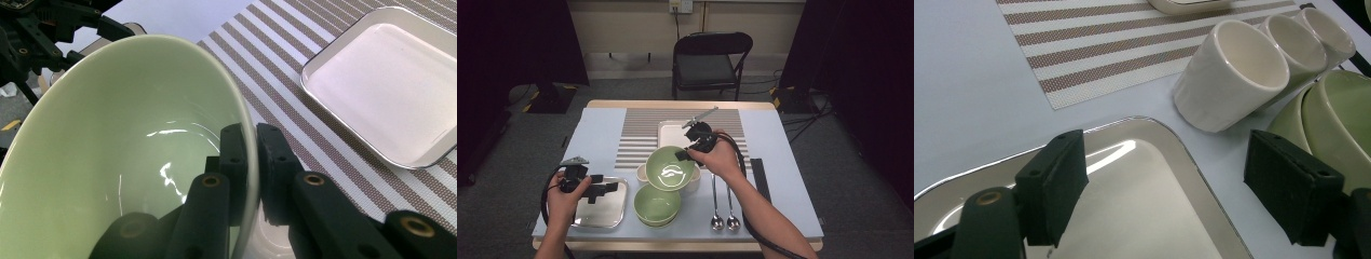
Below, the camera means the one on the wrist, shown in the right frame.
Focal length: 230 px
Am I right that the point at <1107, 181> is closer to the camera than the point at <1257, 48>, or not? (Y/N)

Y

Estimate the camera's range to the steel tray at <1141, 178>.

16.0cm or so.

What is the distance between the camera and the point at <1085, 93>?

Close to 17.6cm.

Which is farther out, the point at <1037, 236> or the point at <920, 176>?

I think the point at <920, 176>.

I'd like the distance from the camera to the point at <1007, 138>.

About 14.3cm from the camera.

How far does the camera sit from the point at <1003, 85>?

15.7cm.

